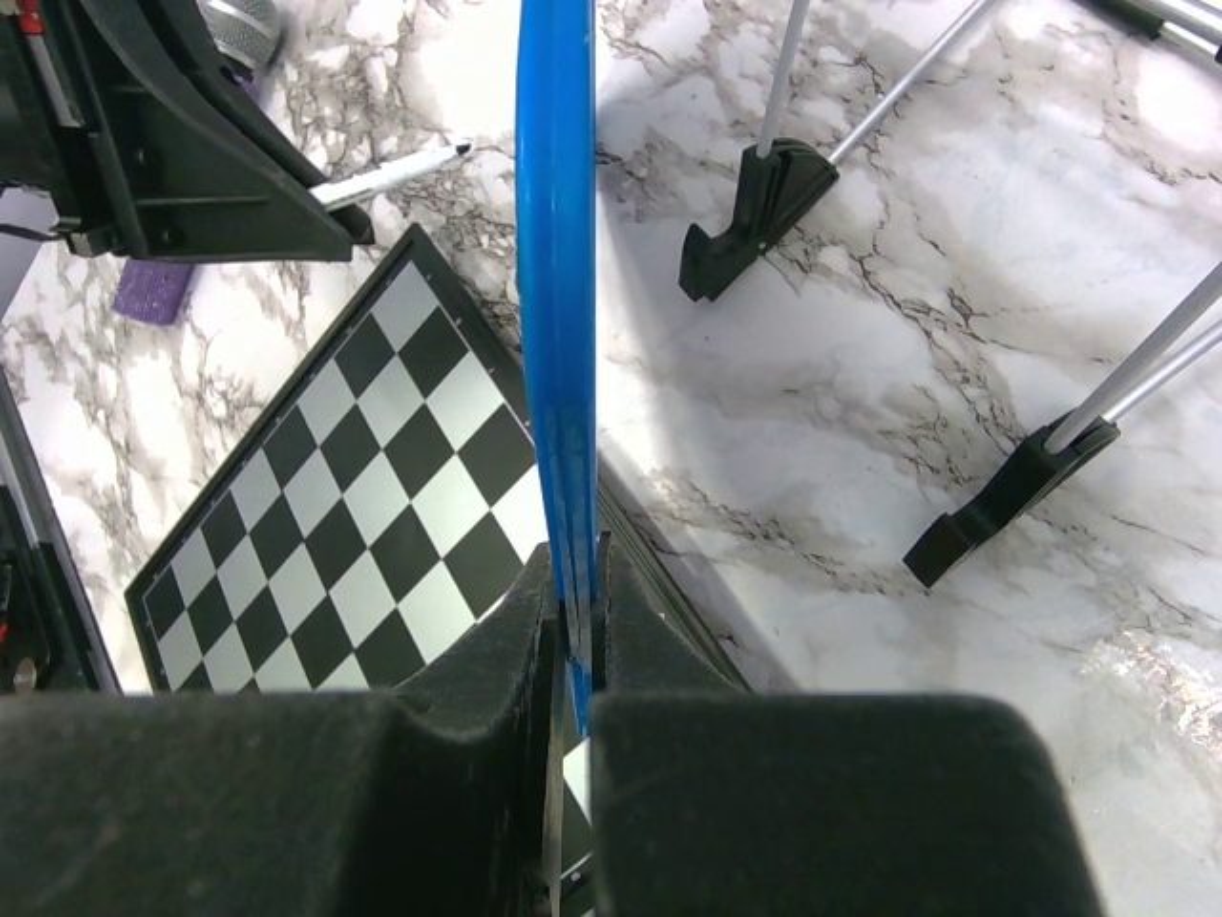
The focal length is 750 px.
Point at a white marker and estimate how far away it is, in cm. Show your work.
Location: (346, 191)
Edges: (320, 200), (468, 149)
Apparent span = sqrt((468 - 320)^2 + (200 - 149)^2) = 157 px
Actual span: about 6.2 cm
Depth = focal length * actual span / apparent span = 750 * 6.2 / 157 = 29.6 cm
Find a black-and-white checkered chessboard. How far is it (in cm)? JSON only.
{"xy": [371, 520], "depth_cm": 37.8}
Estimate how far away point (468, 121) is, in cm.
41.7
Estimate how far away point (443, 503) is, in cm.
35.5
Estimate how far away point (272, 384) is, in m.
0.47
